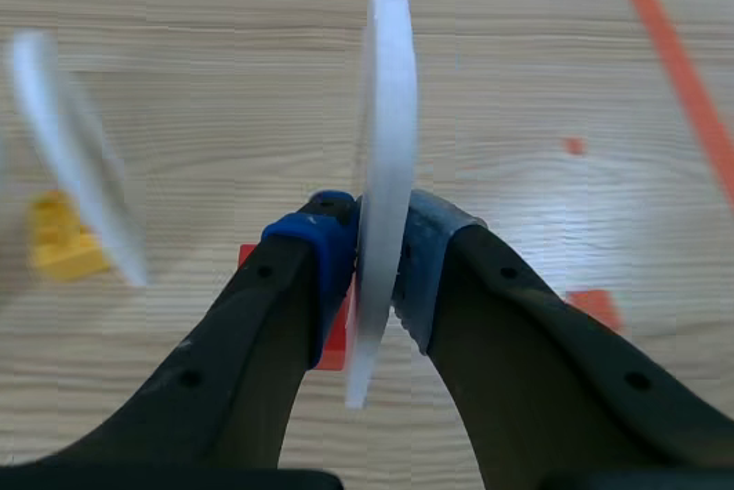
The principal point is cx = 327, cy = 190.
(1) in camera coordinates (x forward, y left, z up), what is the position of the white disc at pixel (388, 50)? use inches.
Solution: [4.2, -0.5, 1.1]
